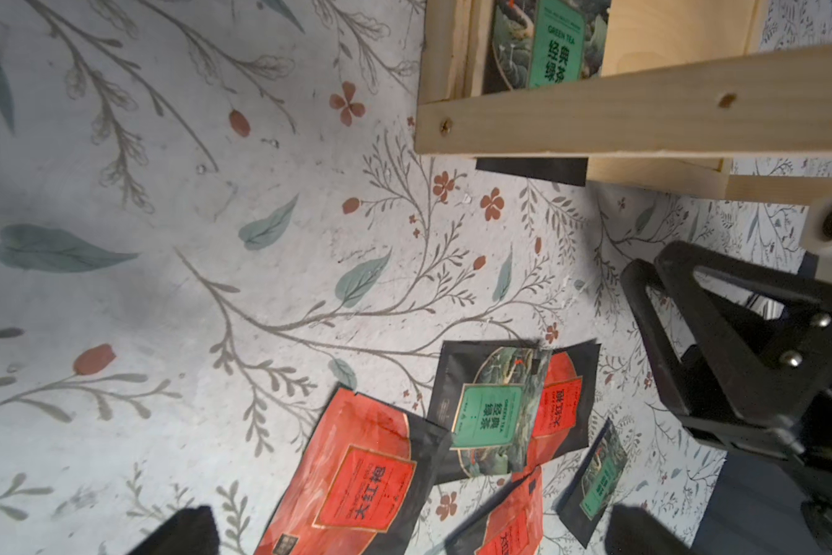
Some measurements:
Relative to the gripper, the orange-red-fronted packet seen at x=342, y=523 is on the left.
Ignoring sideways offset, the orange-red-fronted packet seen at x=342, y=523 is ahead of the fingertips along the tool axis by 7.0 centimetres.
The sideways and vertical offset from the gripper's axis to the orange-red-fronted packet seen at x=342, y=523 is 3.1 centimetres left and 9.6 centimetres down.
